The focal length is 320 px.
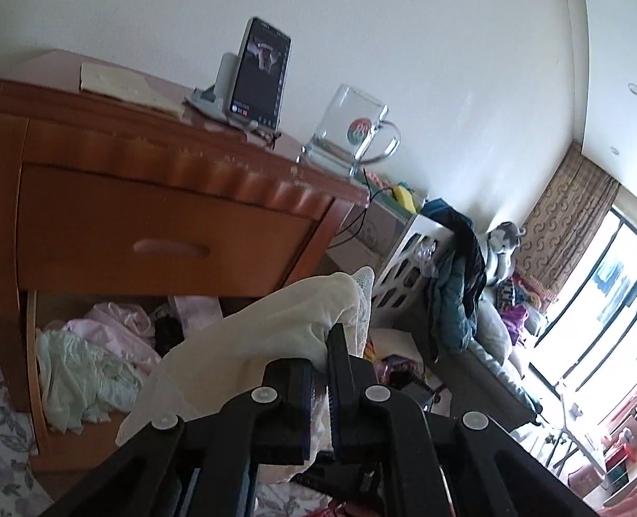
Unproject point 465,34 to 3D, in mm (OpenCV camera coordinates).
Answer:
(564, -844, 887)

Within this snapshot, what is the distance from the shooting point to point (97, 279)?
297 millimetres

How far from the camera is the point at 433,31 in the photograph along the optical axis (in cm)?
80.9

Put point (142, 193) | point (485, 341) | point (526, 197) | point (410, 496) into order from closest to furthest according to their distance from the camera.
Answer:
point (410, 496) < point (142, 193) < point (485, 341) < point (526, 197)

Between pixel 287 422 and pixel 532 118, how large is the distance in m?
2.36

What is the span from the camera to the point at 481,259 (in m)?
1.12

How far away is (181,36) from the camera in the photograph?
472 millimetres

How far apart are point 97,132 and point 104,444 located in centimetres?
32.4

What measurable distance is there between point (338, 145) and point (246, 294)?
26.1cm

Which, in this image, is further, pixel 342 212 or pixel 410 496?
pixel 342 212

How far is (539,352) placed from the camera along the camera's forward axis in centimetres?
313.1

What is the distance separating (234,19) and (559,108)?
2.70m

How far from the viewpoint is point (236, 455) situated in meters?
0.05

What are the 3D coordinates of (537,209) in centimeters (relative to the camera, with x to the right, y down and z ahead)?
(263.9, -56.5, 312.1)

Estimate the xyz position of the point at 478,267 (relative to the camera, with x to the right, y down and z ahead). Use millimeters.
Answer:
(611, 36, 1109)

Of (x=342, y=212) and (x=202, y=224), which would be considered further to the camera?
(x=342, y=212)

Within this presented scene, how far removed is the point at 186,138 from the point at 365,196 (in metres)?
0.27

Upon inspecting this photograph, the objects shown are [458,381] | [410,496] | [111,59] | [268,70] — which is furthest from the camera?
[458,381]

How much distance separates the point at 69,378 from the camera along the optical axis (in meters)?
0.25

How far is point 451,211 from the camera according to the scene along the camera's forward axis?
44.85 inches

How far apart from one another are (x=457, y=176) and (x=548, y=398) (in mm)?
3129

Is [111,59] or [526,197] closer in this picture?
[111,59]

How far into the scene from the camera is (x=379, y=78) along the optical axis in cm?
83.7
